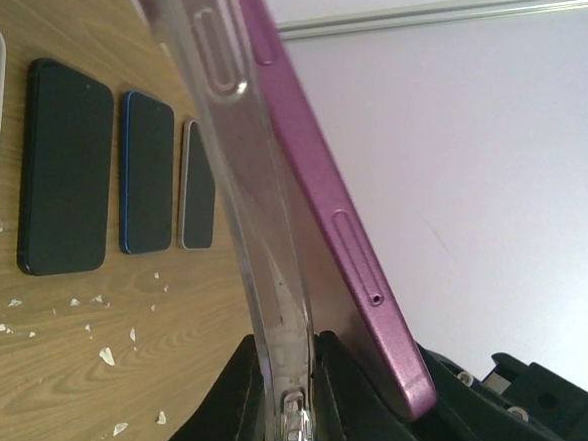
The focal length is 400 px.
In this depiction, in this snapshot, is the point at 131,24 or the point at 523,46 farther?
the point at 523,46

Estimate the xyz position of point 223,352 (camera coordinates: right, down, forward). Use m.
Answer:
(-0.098, 0.183, 0.544)

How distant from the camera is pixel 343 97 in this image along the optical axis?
2.519 feet

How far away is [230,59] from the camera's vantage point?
6.0 cm

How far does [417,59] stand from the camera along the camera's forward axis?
0.736 metres

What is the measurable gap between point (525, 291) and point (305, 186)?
739mm

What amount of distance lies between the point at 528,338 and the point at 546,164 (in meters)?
0.300

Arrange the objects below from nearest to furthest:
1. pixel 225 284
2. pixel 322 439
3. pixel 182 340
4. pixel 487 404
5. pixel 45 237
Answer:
pixel 322 439 < pixel 487 404 < pixel 45 237 < pixel 182 340 < pixel 225 284

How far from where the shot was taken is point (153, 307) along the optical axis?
1.282ft

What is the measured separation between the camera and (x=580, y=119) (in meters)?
0.664

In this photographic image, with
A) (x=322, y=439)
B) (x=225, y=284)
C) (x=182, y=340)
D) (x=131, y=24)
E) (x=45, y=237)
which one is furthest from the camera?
(x=225, y=284)

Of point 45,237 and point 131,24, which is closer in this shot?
point 45,237

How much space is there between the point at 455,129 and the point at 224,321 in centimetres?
52.3

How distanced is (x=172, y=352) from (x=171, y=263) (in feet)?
0.319

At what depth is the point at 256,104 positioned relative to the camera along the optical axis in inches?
2.45

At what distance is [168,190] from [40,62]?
6.57 inches

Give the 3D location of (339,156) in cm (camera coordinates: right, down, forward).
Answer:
(8.8, -12.4, 76.5)

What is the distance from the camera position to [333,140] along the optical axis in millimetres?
769

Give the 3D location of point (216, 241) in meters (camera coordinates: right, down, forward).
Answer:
(-0.102, 0.027, 0.524)

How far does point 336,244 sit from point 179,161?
39.4 cm

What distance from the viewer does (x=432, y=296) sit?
715 mm

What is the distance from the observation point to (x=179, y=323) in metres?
0.437

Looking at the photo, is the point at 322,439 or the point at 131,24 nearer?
the point at 322,439
